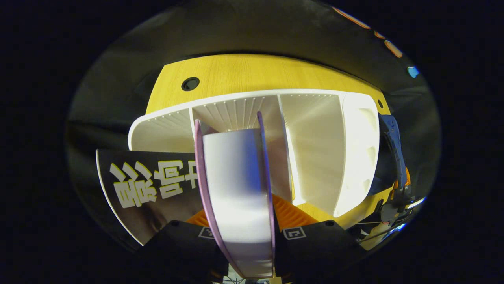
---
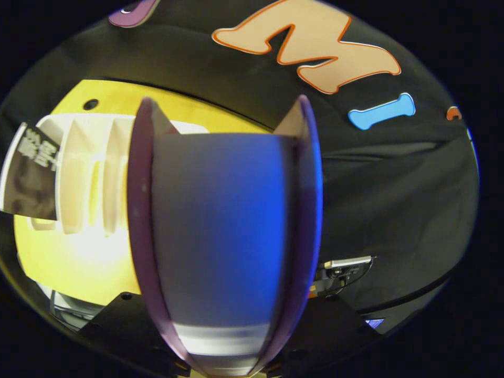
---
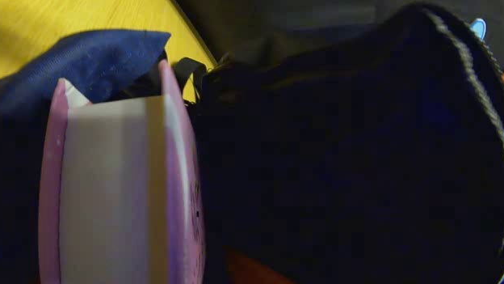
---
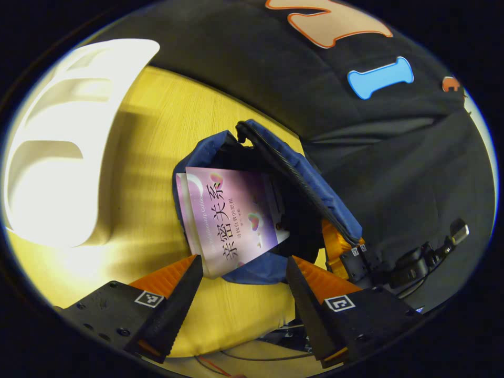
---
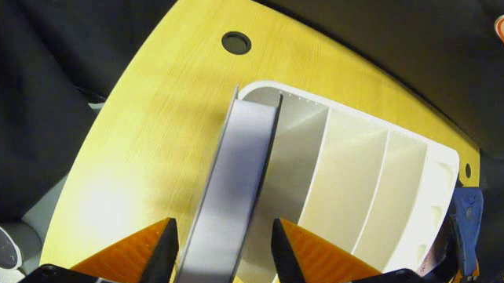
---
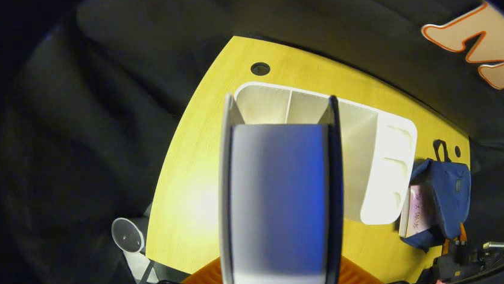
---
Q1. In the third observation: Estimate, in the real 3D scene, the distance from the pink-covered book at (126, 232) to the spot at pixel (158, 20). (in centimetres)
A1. 32.3 centimetres

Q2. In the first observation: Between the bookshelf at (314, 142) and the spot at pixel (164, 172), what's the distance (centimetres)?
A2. 24.2 centimetres

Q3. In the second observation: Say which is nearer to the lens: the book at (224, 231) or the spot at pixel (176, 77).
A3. the book at (224, 231)

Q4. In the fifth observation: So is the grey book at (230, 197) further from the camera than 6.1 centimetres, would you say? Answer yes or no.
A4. yes

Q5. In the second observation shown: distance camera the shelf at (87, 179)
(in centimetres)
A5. 26.2 centimetres

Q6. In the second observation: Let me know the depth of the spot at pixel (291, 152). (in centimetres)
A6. 6.3 centimetres

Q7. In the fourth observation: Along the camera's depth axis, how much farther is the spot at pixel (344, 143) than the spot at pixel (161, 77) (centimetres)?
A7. 44.9 centimetres

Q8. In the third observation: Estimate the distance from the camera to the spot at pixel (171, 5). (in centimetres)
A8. 32.3 centimetres

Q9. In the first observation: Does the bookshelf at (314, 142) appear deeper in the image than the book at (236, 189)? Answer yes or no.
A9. yes

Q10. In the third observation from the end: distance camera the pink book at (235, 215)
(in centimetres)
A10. 21.2 centimetres

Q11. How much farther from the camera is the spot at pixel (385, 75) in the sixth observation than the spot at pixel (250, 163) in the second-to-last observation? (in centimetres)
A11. 29.6 centimetres

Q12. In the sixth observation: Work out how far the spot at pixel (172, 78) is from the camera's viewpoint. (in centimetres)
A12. 61.4 centimetres

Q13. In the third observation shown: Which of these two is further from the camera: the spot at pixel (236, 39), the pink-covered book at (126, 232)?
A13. the spot at pixel (236, 39)

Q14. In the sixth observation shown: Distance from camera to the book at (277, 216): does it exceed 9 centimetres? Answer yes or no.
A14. no

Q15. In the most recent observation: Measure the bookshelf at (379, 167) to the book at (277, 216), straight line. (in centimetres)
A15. 31.8 centimetres

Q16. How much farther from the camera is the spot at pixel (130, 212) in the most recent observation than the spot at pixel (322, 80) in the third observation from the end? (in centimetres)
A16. 48.7 centimetres

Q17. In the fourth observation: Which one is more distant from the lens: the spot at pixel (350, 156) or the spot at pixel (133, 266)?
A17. the spot at pixel (350, 156)

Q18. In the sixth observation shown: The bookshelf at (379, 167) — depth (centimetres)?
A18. 29.2 centimetres

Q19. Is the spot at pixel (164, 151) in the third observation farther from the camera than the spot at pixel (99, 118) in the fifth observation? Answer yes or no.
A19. no

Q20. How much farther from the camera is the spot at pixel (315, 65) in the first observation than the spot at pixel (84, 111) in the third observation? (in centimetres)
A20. 27.2 centimetres

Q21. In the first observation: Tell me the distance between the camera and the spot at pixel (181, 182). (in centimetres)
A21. 13.7 centimetres

